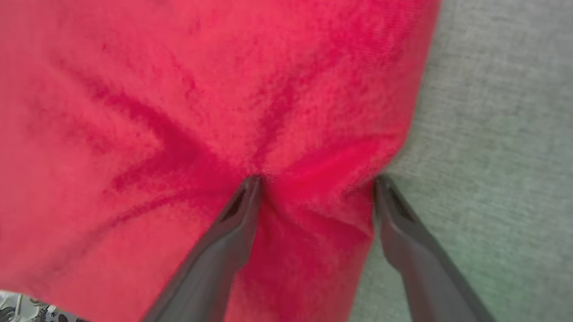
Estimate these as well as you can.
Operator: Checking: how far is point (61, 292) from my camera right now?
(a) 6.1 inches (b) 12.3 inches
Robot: a
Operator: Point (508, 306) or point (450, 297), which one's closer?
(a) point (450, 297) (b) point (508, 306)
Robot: a
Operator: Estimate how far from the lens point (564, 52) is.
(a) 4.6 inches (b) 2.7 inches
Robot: b
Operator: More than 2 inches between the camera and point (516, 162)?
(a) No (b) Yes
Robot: b
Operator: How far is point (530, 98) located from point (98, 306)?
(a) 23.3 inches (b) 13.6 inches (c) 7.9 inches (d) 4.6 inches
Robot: c
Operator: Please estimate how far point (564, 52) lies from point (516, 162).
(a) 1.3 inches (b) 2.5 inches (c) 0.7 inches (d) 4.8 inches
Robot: a
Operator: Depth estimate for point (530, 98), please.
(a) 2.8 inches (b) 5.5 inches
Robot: a
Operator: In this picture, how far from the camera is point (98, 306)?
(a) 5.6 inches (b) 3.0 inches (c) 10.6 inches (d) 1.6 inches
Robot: a
